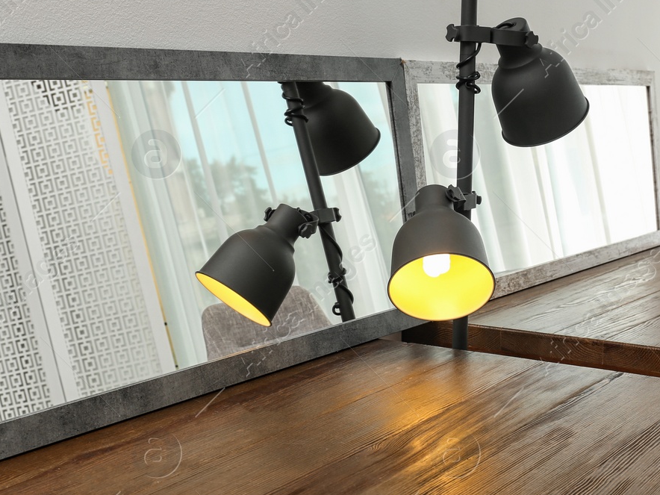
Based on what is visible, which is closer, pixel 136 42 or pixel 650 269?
pixel 136 42

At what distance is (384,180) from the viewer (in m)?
1.57

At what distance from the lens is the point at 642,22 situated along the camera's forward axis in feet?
8.75

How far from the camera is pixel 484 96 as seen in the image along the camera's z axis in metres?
1.93

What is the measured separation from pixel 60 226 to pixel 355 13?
0.85 metres

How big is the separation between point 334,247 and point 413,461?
583mm

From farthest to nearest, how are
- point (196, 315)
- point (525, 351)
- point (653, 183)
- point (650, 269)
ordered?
point (653, 183), point (650, 269), point (525, 351), point (196, 315)

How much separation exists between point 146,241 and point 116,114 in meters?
0.19

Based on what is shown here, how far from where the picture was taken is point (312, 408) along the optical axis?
1.10 meters

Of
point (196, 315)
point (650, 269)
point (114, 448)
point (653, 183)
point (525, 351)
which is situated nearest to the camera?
point (114, 448)

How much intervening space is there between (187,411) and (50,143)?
42 cm

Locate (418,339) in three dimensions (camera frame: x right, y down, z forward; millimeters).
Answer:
(189, 198, 1668)

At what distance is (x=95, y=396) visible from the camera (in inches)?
41.3

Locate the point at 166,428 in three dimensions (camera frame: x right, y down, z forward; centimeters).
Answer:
(-23, 25, 105)

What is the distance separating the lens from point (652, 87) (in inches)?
105

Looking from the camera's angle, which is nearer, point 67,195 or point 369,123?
point 67,195

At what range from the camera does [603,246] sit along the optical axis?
91.0 inches

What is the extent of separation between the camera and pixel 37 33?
1113 mm

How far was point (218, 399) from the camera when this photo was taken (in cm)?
117

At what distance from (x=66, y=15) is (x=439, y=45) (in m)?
0.97

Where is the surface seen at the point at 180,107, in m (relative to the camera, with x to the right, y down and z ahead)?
(-0.23, -0.21, 1.22)

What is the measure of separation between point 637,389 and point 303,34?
88cm

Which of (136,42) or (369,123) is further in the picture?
(369,123)
